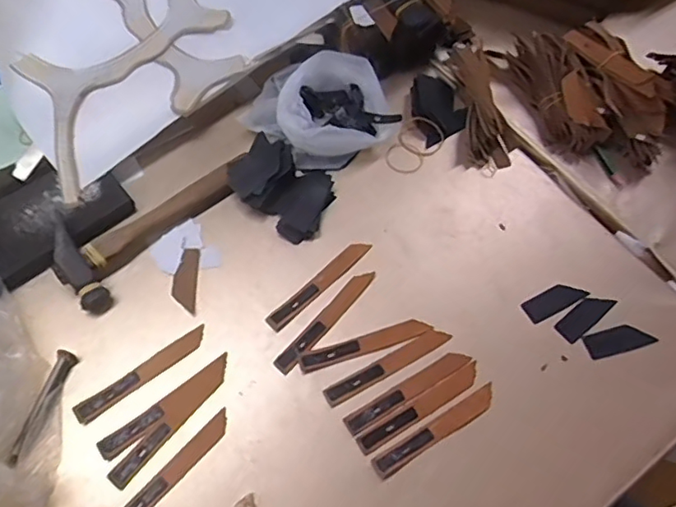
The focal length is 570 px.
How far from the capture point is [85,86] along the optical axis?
0.586m

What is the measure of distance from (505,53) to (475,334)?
33.9 centimetres

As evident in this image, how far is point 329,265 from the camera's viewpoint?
54.9 cm

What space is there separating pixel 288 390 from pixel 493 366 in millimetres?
181

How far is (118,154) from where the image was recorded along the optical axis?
22.34 inches

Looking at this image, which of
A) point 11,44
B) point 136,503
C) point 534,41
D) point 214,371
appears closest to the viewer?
point 136,503

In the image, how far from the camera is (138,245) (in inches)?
21.37

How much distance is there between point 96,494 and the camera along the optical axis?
446 mm

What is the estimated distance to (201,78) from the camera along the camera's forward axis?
0.596 metres

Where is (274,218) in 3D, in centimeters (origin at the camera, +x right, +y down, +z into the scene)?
(-6.4, -3.5, 56.5)

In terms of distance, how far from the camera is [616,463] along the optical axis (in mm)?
468

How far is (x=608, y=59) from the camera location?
23.81 inches

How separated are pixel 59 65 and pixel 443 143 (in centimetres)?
41.9

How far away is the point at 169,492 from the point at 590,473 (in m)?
0.333

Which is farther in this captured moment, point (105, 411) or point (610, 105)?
point (610, 105)

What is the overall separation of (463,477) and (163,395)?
25.6 cm

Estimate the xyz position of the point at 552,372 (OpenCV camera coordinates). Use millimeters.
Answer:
(189, 105, 512)

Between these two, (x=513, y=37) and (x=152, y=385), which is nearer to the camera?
(x=152, y=385)

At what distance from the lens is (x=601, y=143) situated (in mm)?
609

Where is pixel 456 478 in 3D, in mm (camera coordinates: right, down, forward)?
(94, 179, 462)

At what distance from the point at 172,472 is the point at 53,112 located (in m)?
0.373

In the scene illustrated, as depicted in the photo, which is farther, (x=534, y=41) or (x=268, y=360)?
(x=534, y=41)

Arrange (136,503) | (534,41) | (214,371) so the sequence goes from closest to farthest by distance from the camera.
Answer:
(136,503) < (214,371) < (534,41)
